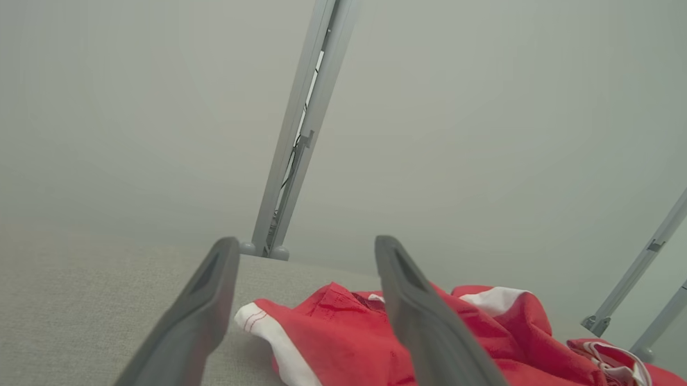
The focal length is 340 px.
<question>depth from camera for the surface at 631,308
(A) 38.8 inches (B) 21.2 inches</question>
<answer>(A)</answer>
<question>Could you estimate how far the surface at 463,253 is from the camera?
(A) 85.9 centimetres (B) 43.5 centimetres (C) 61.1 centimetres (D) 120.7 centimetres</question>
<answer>(A)</answer>
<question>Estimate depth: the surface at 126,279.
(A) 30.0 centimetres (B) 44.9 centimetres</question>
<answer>(A)</answer>
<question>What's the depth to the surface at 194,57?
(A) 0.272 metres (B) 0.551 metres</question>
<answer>(B)</answer>
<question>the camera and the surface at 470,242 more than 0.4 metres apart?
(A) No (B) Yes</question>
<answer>(B)</answer>
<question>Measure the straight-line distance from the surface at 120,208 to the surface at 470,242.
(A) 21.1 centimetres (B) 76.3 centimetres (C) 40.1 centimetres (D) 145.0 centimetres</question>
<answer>(B)</answer>
